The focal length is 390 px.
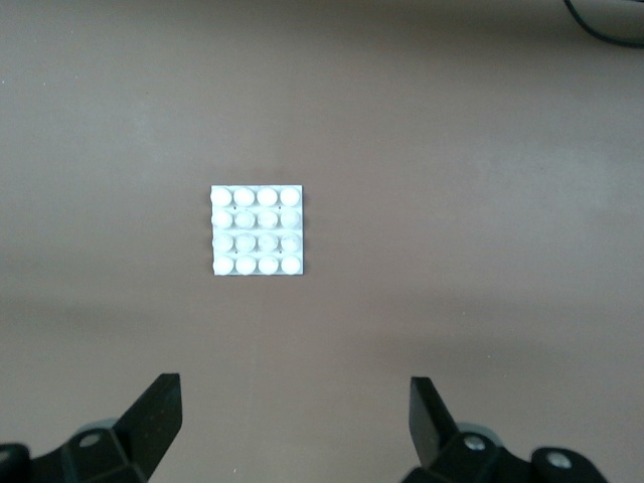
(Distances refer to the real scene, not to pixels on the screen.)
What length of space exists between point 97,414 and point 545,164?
0.758m

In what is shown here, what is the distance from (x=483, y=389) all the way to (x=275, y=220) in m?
0.403

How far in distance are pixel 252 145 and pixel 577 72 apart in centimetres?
47.2

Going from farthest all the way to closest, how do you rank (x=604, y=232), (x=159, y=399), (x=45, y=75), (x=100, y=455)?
(x=604, y=232)
(x=45, y=75)
(x=159, y=399)
(x=100, y=455)

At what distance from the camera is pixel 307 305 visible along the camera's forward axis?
571 mm

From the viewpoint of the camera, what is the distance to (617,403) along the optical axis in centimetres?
59.3

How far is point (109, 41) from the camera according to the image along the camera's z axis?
53.0cm

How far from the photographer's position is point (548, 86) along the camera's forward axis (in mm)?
548

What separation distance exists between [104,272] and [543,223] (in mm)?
644

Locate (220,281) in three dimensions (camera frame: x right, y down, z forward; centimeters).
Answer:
(-15.0, 5.5, 56.6)

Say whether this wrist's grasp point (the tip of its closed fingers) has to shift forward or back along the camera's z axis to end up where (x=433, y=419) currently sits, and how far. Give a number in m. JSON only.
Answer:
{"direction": "back", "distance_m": 0.047}

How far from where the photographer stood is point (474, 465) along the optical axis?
3.75 inches

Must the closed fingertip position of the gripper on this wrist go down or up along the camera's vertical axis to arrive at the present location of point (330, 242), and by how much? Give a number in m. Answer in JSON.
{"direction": "up", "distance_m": 0.061}

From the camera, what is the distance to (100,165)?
546 mm

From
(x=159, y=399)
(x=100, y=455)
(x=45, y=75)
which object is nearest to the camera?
(x=100, y=455)

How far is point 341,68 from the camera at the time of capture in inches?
21.26

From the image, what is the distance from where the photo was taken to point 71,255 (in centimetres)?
55.7

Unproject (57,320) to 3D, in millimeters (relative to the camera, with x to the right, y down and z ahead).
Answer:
(-391, 113, 565)

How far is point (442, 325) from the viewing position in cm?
57.7

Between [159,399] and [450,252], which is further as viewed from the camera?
[450,252]

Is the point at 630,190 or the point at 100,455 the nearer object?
the point at 100,455

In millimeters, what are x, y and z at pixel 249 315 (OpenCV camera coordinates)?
(-111, 106, 571)

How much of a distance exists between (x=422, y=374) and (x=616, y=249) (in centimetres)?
34.3

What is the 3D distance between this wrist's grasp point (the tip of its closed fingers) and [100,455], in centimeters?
8.0

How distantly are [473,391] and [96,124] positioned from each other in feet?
2.210

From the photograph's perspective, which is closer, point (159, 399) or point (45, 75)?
point (159, 399)

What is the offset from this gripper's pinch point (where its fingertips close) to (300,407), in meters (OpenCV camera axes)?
(-0.026, 0.187, 0.421)
